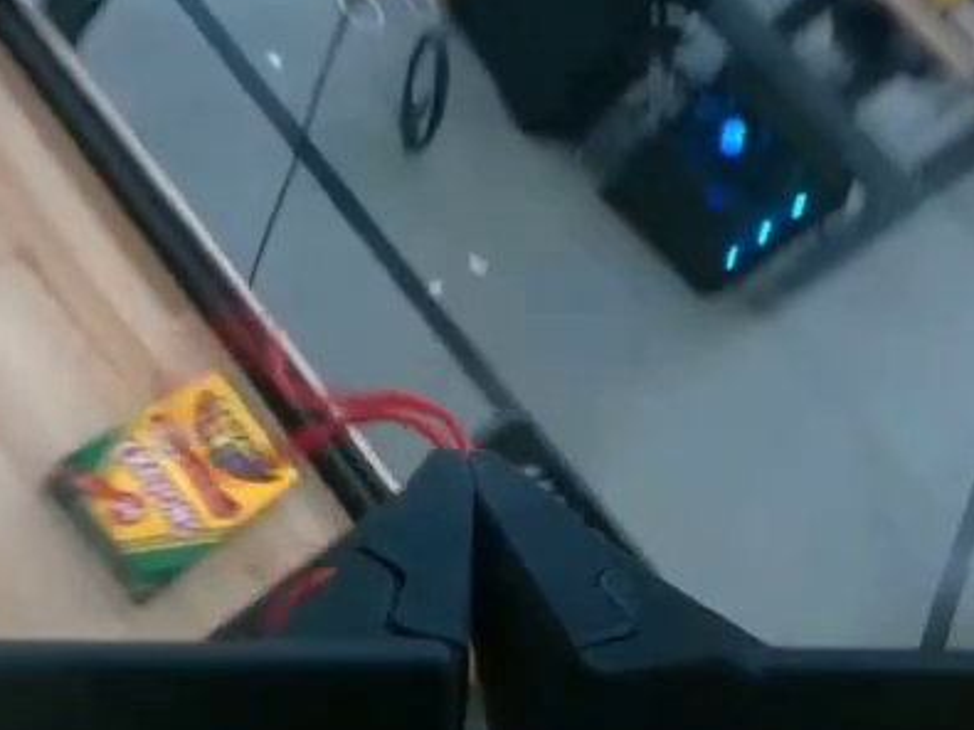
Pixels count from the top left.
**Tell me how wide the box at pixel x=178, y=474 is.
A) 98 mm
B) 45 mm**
A

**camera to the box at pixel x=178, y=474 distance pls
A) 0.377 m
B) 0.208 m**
A

